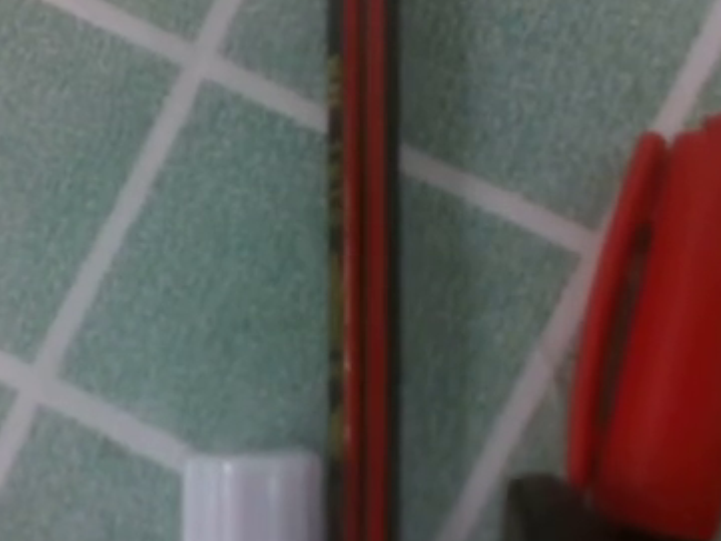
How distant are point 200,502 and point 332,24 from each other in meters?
0.056

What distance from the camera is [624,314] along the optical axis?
0.136 metres

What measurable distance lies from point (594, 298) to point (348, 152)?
31 millimetres

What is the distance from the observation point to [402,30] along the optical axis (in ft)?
0.469

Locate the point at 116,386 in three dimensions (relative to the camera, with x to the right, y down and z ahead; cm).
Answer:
(-2.9, 1.4, 14.2)

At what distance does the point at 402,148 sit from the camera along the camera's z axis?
0.466ft

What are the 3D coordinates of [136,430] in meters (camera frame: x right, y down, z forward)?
(-0.027, 0.019, 0.141)

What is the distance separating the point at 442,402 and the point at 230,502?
0.027 meters

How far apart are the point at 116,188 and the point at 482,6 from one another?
4.8 cm

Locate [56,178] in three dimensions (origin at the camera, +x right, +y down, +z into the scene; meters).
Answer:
(-0.037, -0.011, 0.144)

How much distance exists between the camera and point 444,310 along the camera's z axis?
14.1 cm

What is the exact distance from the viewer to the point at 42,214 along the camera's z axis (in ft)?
0.472

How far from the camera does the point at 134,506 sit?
0.461 ft

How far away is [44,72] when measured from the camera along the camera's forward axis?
0.145 meters

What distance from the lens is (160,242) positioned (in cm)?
14.3

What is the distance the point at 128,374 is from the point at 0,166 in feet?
0.098

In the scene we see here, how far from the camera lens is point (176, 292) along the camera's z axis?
142mm

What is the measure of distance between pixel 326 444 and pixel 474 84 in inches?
1.78
